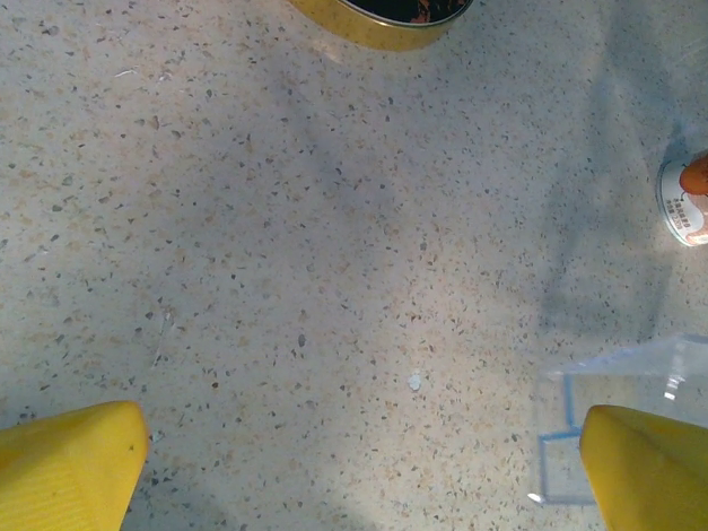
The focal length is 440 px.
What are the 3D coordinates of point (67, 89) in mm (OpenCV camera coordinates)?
(-114, -70, 174)

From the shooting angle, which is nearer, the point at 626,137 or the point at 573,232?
the point at 573,232

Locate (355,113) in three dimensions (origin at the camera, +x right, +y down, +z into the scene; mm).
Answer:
(1, -81, 234)

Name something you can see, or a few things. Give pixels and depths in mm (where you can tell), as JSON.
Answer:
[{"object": "clear plastic box", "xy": [638, 362]}, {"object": "small round can", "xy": [693, 199], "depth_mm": 330}, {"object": "glass rack", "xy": [570, 434]}]

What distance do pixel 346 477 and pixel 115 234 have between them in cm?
14.2

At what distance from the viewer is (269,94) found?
213 mm

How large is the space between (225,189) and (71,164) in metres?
0.059

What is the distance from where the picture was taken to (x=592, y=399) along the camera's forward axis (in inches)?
10.92

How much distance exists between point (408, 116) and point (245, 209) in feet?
0.368

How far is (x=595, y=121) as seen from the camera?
33.2cm

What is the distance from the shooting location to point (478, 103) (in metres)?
0.278

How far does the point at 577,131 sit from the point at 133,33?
0.291 m

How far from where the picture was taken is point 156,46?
0.193 meters

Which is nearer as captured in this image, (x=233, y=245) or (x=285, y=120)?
(x=233, y=245)

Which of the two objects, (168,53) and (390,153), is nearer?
(168,53)

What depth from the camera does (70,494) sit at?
2.82 inches

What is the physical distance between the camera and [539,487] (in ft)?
0.805

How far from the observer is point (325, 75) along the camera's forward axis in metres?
0.230
